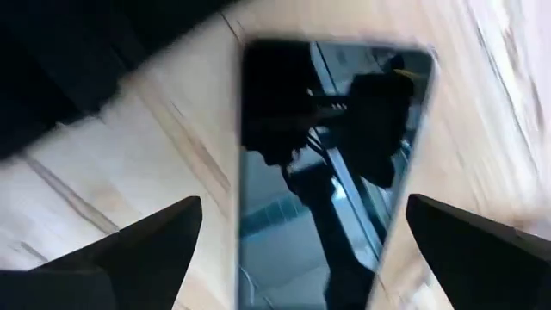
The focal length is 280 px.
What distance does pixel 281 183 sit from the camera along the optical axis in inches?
4.95

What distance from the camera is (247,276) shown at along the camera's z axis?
0.483ft

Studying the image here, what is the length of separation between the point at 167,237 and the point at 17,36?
9.1 centimetres

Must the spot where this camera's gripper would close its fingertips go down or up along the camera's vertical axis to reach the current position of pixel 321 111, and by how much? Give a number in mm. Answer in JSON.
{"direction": "up", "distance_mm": 37}

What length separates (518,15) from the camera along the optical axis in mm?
101

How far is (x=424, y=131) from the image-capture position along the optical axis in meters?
0.118

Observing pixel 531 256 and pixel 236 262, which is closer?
pixel 531 256

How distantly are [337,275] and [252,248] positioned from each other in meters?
0.049

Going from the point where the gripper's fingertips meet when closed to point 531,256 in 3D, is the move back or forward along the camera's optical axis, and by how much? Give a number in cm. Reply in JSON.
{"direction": "back", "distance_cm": 4.9}

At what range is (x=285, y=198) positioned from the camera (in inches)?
5.07

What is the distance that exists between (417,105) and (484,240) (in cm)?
6.0

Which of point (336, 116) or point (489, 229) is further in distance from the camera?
point (336, 116)

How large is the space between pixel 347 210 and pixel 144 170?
95 millimetres

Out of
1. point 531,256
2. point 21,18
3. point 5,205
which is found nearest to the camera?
point 531,256

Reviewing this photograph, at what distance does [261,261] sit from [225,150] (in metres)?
0.064

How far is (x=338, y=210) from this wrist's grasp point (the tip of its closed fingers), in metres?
0.030

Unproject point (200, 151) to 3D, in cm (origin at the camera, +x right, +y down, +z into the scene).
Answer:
(-3.3, -0.2, 11.9)

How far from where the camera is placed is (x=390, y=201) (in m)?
0.131

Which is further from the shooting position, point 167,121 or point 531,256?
point 167,121

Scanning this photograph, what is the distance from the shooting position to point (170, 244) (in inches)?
3.20

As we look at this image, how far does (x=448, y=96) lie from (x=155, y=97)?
0.388 ft

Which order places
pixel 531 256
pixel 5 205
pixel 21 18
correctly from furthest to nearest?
pixel 5 205 > pixel 21 18 > pixel 531 256

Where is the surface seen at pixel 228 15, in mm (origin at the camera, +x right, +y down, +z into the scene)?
(-17, -50, 98)

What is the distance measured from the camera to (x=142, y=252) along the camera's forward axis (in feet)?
0.222

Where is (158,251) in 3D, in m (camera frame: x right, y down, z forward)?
(-0.032, 0.026, 0.075)

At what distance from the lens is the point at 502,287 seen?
67mm

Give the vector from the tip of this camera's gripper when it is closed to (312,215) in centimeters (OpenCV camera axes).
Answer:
(0.6, 1.0, 2.3)
